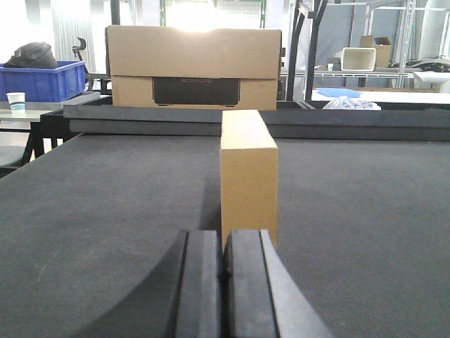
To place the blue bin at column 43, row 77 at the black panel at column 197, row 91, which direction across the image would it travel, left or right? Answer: right
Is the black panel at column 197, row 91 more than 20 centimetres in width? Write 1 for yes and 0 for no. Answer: 0
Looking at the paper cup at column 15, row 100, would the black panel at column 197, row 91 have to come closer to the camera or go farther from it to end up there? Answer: farther
